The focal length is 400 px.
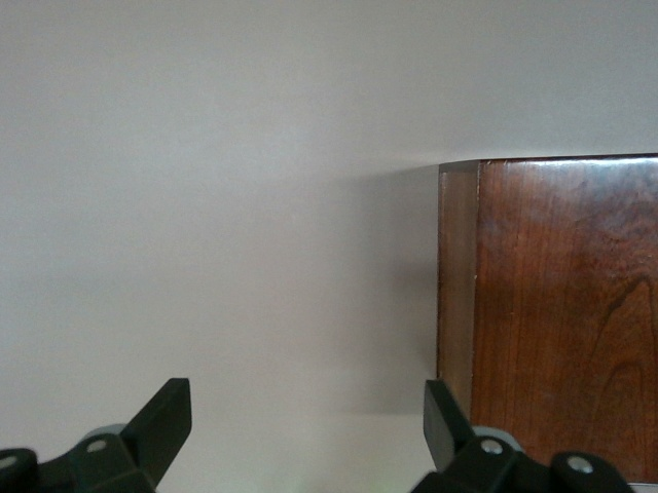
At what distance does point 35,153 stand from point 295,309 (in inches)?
18.90

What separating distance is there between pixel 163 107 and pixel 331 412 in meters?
0.553

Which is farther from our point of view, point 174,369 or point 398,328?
point 174,369

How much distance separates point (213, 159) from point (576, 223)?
0.485 m

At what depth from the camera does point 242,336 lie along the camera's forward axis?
0.654 meters

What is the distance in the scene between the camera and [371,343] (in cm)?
63.8

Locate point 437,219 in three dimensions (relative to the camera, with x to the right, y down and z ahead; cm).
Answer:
(15.6, -4.7, 59.1)

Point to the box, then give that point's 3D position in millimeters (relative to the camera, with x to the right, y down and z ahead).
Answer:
(565, 309), at (231, 58, 391)

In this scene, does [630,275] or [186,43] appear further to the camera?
[186,43]

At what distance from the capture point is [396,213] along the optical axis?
1.957 feet

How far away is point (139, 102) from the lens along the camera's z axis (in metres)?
0.596

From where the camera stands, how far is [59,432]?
71.6 centimetres

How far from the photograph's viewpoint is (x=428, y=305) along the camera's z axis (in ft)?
2.027

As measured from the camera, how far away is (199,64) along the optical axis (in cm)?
57.9

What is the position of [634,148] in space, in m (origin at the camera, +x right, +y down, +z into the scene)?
(0.423, -0.144, 0.552)

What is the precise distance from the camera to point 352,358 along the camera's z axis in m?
0.645

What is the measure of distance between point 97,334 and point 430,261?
56.9cm
